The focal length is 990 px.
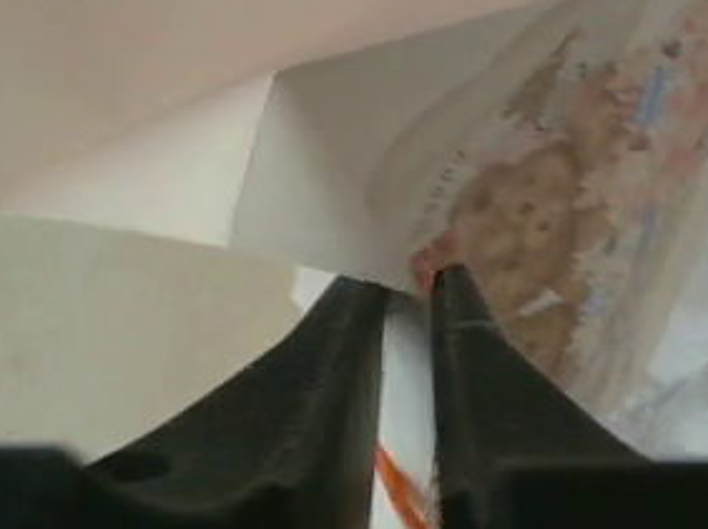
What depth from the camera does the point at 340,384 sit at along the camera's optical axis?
100 mm

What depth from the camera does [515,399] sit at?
3.63 inches

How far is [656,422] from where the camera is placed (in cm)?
41.5

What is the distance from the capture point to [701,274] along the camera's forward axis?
0.376 meters

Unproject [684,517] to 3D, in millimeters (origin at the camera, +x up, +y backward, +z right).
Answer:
(-8, -33, 11)

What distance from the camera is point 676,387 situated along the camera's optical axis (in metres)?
0.402

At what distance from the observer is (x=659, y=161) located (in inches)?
11.04

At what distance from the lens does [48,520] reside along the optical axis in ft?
0.118

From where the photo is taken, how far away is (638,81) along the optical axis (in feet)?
0.792

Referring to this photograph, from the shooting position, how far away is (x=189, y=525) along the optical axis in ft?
0.151
